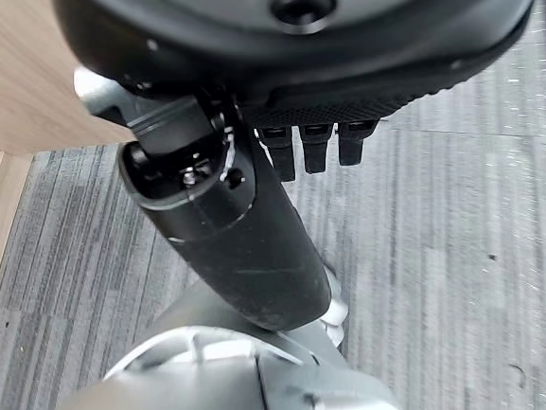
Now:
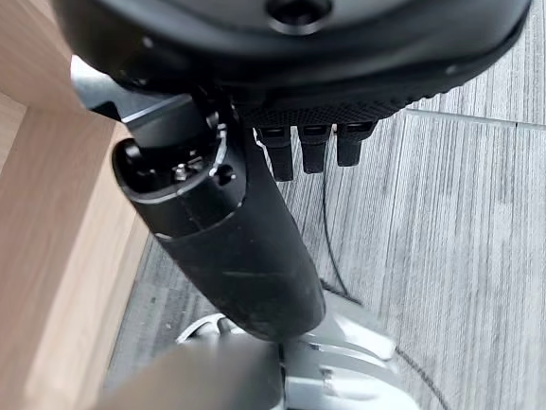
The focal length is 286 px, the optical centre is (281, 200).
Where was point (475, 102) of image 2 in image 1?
hidden
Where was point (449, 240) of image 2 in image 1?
hidden
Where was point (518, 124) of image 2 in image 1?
hidden
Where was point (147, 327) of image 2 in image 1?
[2, 352]
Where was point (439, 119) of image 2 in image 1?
hidden
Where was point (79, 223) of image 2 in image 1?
out of view
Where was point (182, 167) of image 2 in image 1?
moved
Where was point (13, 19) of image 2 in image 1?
out of view
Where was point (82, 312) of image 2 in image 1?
out of view
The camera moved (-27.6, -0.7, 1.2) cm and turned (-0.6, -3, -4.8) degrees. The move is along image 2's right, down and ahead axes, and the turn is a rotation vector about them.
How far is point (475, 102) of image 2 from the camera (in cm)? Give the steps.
Match in image 1: hidden, so can't triangulate
Estimated depth ≈ 59.8 cm
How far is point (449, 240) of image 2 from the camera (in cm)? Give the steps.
Match in image 1: hidden, so can't triangulate
Estimated depth ≈ 55.1 cm
